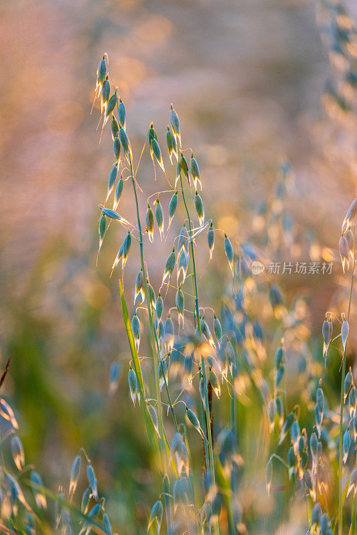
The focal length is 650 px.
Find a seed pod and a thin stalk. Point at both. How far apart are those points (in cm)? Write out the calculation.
Seed pod: at (229, 252), depth: about 36.8 cm
Thin stalk: at (150, 311), depth: about 32.6 cm
Difference in the image plane: about 5.2 cm
Depth difference = 36.8 - 32.6 = 4.2 cm
Total distance = sqrt(difference in the image plane^2 + depth difference^2) = sqrt(5.2^2 + 4.2^2) = 6.7 cm
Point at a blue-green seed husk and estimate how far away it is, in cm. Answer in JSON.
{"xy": [92, 481], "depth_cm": 38.6}
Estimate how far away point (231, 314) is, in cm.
41.4
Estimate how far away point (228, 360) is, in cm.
36.3
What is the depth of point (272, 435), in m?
0.469
